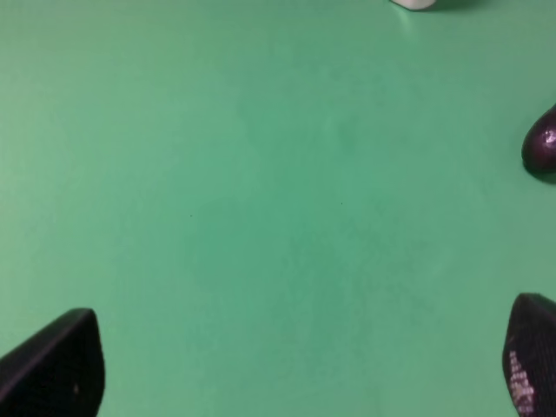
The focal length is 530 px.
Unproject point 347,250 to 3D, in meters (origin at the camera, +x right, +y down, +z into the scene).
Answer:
(0.050, 0.032, 0.374)

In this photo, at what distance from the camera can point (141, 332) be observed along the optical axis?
13.60 inches

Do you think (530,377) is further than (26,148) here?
No

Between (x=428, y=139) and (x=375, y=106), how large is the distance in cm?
5.0

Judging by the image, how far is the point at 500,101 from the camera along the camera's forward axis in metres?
0.437

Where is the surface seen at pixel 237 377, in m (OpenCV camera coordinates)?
(-0.025, 0.108, 0.334)

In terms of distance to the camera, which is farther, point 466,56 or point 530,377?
point 466,56

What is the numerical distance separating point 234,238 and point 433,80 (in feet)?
0.710

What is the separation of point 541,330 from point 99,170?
14.07 inches

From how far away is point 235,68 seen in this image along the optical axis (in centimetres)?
44.6

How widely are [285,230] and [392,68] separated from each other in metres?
0.177

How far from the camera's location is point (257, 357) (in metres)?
0.340

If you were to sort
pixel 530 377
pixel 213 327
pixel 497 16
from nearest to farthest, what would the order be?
pixel 530 377 < pixel 213 327 < pixel 497 16

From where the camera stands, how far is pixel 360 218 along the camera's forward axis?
0.386 metres

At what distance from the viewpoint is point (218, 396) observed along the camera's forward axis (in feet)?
1.078

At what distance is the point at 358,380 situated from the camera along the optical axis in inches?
13.18

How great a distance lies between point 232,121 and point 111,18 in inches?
5.99

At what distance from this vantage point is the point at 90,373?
3.84 inches

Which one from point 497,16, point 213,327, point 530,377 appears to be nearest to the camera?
point 530,377

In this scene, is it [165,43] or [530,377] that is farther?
[165,43]

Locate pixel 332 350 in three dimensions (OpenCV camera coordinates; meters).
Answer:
(0.036, 0.094, 0.343)

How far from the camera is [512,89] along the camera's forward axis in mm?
442

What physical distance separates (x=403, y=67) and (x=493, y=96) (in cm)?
7.7
